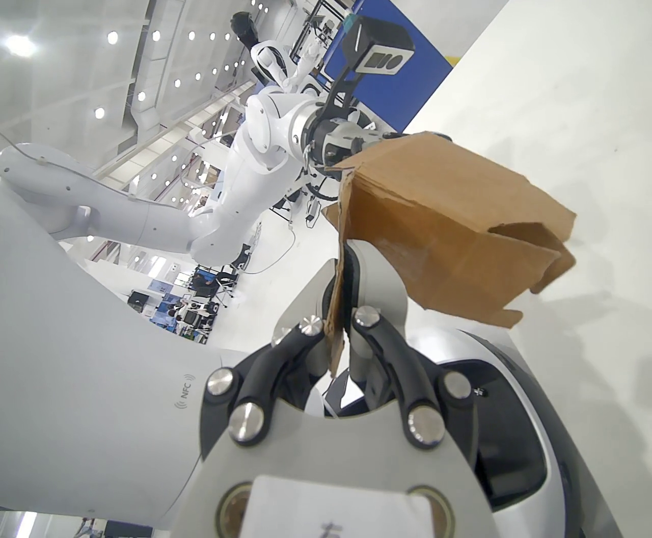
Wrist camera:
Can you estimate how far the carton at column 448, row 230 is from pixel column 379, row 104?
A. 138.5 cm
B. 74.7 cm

A

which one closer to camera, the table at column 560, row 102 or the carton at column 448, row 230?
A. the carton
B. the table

A

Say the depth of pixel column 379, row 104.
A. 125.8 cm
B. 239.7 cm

A

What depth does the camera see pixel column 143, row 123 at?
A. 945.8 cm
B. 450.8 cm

B

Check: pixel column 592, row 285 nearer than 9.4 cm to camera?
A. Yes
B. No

B

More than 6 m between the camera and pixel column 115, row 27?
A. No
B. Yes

A

